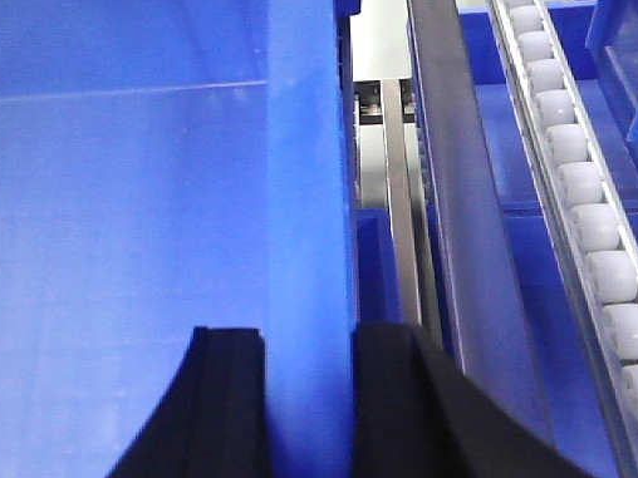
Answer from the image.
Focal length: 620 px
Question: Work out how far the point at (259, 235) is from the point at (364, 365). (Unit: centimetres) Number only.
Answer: 20.5

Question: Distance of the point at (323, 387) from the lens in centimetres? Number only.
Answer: 10.5

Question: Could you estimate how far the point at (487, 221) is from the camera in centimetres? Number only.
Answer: 35.3

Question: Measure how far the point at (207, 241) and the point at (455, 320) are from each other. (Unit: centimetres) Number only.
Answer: 13.0

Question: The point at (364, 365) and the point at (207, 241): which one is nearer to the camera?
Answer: point at (364, 365)

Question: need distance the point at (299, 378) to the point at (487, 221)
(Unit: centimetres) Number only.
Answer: 27.1

